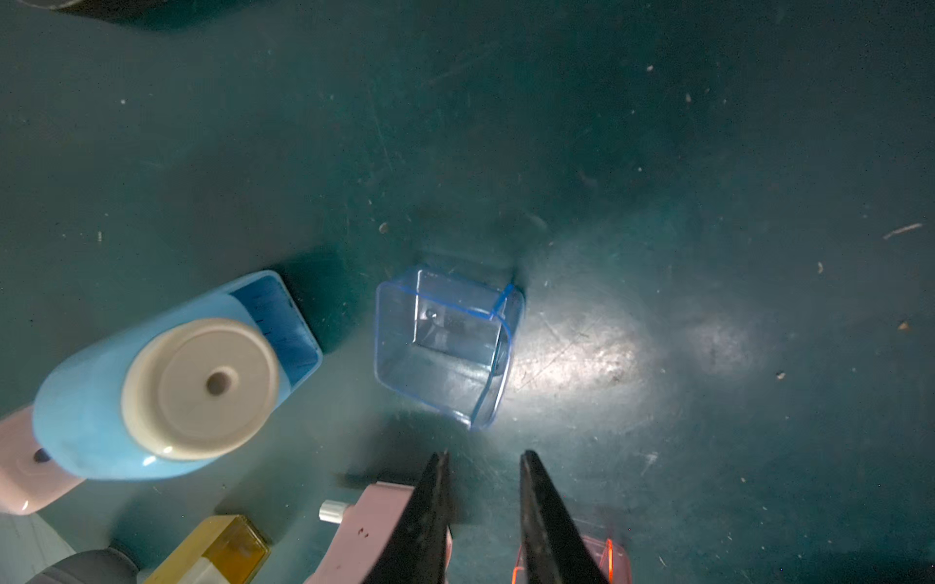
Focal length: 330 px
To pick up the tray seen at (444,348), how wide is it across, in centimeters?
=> ~7.6 cm
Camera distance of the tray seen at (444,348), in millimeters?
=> ~172 mm
